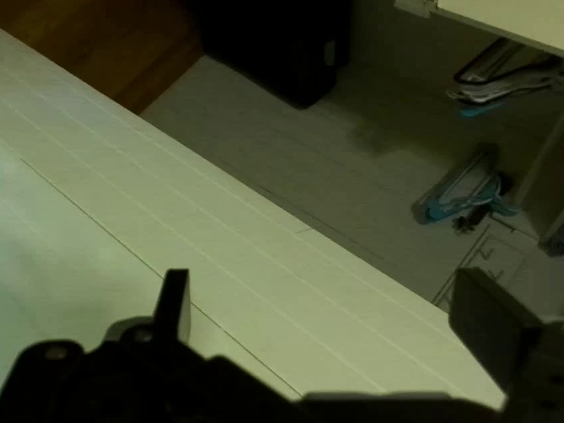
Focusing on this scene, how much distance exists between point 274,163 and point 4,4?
4.031 ft

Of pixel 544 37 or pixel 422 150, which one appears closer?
pixel 544 37

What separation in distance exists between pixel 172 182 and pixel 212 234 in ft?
0.518

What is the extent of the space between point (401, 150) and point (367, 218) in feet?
1.178

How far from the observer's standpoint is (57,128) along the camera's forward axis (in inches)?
34.90

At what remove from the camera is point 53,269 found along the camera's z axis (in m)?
0.575

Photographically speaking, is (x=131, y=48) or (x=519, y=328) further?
(x=131, y=48)

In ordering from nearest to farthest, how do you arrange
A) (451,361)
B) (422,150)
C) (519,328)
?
(519,328)
(451,361)
(422,150)

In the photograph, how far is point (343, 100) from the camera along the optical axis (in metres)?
2.364

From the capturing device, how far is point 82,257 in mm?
609

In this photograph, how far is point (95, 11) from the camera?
6.377ft

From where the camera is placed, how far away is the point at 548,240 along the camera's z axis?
1.868m

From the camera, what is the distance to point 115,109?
1025 millimetres

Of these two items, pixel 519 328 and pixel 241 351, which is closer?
pixel 519 328

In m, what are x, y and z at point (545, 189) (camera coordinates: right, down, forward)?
(1.009, -0.083, 2.014)

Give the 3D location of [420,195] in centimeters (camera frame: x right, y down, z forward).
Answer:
(56.4, -6.5, 208.9)

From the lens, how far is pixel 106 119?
3.200 feet

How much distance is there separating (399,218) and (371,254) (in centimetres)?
19.4

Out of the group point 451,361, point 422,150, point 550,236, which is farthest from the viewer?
point 422,150

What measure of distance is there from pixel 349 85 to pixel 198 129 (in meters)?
0.762

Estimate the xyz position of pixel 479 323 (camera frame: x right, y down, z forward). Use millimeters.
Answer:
(57, 33, 149)

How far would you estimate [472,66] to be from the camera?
4.150 feet

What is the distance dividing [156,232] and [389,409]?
636 millimetres
